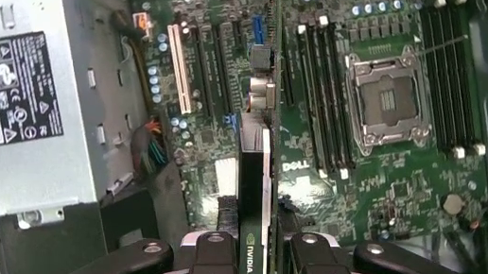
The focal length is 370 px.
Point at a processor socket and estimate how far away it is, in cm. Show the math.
Pixel: (387, 98)
Edges: (381, 60), (393, 141)
Size in the image = √((393 - 381)² + (141 - 60)²) = 82 px
Real size ≈ 8.2 cm
Depth = focal length · real size / size in the image = 370 · 8.2 / 82 = 37.0 cm
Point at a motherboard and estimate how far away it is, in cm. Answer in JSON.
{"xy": [383, 151], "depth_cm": 37.3}
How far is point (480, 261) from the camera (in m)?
0.39
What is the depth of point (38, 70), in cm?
22.4
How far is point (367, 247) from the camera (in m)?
0.10
